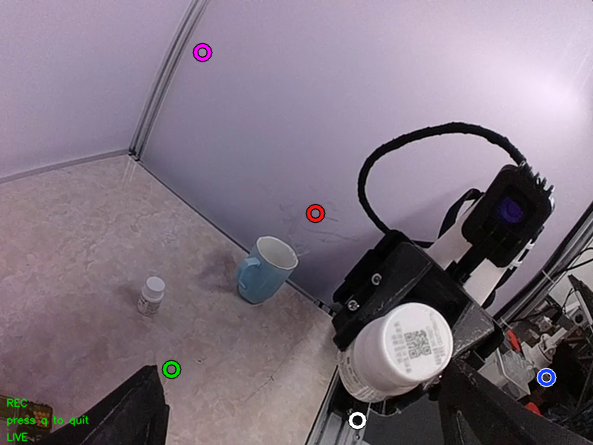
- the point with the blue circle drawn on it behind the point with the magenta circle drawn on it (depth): 9.1 in
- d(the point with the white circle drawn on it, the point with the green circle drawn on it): 12.3 in
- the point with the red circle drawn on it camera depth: 28.9 in
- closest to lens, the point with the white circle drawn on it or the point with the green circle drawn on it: the point with the green circle drawn on it
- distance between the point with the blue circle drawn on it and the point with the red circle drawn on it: 45.7 in
